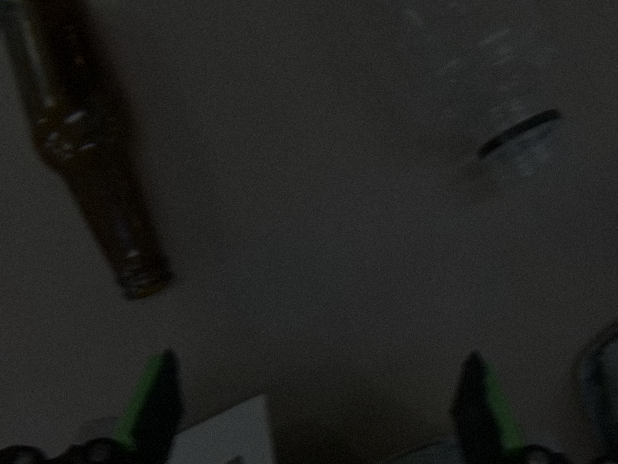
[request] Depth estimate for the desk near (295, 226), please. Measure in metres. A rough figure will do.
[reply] 0.25 metres
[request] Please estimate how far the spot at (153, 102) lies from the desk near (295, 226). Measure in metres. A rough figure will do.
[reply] 0.11 metres
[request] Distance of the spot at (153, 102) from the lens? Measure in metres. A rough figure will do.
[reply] 0.26 metres
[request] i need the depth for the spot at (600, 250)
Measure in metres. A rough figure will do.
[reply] 0.23 metres
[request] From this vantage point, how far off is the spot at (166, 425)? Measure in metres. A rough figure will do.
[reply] 0.13 metres
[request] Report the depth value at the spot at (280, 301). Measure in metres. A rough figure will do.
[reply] 0.24 metres
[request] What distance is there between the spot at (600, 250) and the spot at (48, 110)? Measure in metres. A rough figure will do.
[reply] 0.28 metres
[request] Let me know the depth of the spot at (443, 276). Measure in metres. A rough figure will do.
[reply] 0.24 metres
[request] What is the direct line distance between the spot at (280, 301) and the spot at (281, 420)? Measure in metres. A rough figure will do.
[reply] 0.06 metres
